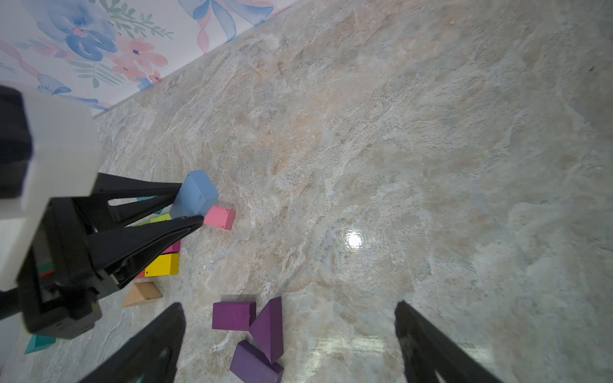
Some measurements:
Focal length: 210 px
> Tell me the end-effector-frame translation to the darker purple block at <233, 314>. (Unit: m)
In the end effector's own frame, reaching the darker purple block at <233, 314> takes a move of 0.077 metres left, 0.164 metres down and 0.115 metres forward.
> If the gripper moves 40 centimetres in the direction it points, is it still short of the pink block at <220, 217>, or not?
no
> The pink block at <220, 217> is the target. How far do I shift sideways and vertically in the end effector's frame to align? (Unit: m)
Aligning the claw with the pink block at <220, 217> in the end effector's frame takes 0.110 metres left and 0.086 metres down.
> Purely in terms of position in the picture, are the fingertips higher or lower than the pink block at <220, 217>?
In the picture, the fingertips appear lower than the pink block at <220, 217>.
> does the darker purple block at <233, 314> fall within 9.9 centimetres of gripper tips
no
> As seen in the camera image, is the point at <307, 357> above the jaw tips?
No.
